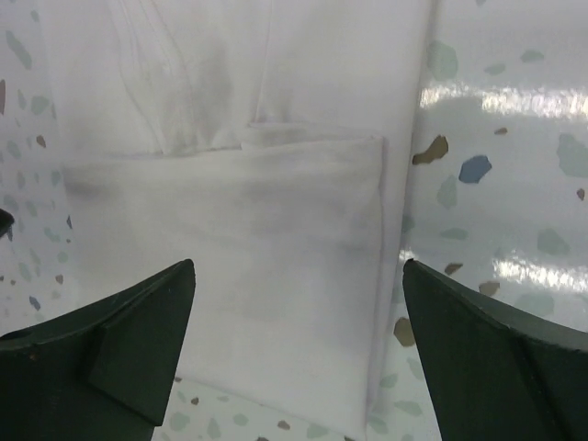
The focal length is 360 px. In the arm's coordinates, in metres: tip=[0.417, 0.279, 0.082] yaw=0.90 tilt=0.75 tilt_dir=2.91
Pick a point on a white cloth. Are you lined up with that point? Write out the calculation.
White cloth: at (277, 224)
Going straight down, the gripper lands at: (341, 234)
Offset right in the image ≈ -0.041 m
Offset up in the image ≈ 0.003 m
Image right, in the arm's axes = (cos(yaw), sin(yaw)) = (cos(0.90), sin(0.90)) = (0.622, 0.783)
Image up, in the arm's axes = (-sin(yaw), cos(yaw)) = (-0.783, 0.622)
Move = offset right · image right + offset up · image up = -0.041 · (0.622, 0.783) + 0.003 · (-0.783, 0.622) = (-0.028, -0.030) m
New position = tip + move = (0.417, 0.279) + (-0.028, -0.030) = (0.389, 0.249) m
Length of the move = √((-0.028)² + (-0.030)²) = 0.041 m
Lined up (within 0.02 m)? 0.041 ≥ 0.02, so no
